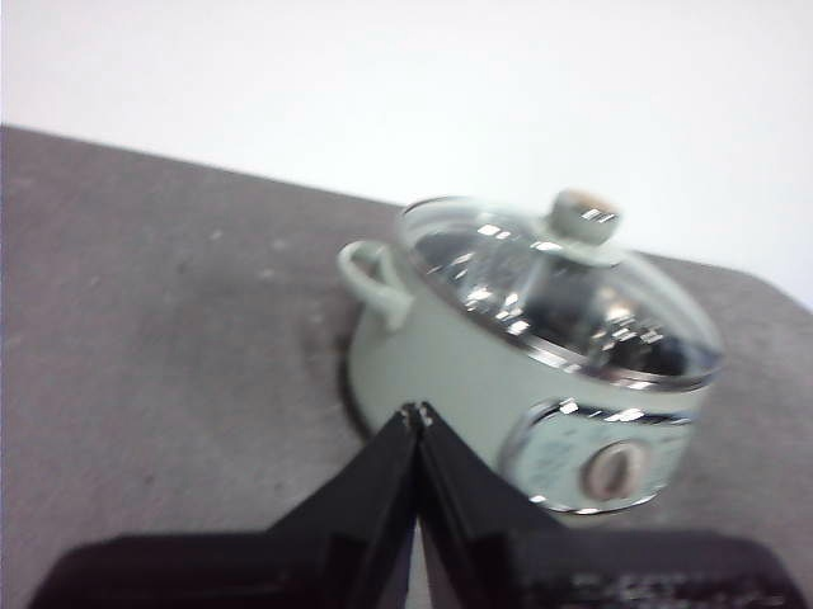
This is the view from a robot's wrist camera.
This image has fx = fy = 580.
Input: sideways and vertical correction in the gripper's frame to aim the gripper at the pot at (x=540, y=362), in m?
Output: right: 0.067 m, down: 0.066 m
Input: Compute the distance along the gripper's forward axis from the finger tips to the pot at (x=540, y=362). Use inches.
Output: 6.5 in
